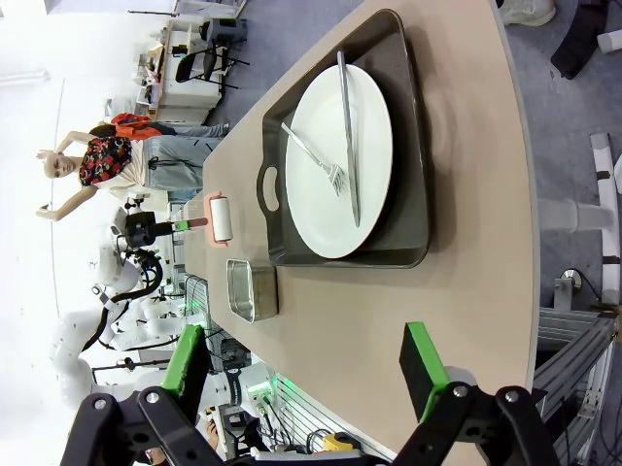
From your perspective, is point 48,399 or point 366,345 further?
point 48,399

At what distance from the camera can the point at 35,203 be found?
3.347 meters

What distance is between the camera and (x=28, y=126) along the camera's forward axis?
10.728 feet

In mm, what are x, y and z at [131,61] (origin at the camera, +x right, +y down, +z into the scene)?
(-2415, -2383, 3852)

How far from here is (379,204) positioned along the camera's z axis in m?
0.378

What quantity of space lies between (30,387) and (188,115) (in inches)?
162.14

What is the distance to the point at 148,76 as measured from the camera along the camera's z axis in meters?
3.671

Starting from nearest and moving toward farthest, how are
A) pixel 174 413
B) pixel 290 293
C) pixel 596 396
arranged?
1. pixel 174 413
2. pixel 290 293
3. pixel 596 396

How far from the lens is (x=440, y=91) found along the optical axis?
0.317 m

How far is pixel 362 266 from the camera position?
40.2 centimetres

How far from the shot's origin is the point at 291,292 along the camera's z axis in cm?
63.8

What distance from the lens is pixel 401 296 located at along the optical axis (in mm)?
386

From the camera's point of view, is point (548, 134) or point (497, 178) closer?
point (497, 178)

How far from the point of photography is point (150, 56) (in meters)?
3.710

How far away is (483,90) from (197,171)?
1.857m

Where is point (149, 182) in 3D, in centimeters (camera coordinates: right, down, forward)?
(-90.2, -31.9, 178.7)

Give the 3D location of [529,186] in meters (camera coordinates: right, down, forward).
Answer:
(0.174, -0.043, 0.244)

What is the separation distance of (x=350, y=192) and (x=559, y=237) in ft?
3.005

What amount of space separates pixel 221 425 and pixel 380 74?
2354mm

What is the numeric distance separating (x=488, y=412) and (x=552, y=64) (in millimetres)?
1236

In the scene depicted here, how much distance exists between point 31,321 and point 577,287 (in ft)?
16.160

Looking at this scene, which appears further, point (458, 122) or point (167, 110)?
point (167, 110)

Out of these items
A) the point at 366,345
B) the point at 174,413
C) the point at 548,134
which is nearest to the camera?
the point at 174,413
